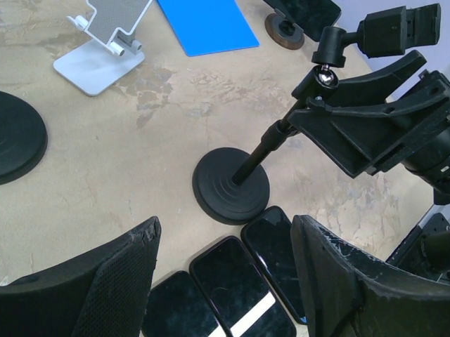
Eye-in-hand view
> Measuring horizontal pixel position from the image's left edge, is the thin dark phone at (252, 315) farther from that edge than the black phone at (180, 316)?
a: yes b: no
a: yes
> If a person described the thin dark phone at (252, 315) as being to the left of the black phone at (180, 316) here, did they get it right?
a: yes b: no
b: no
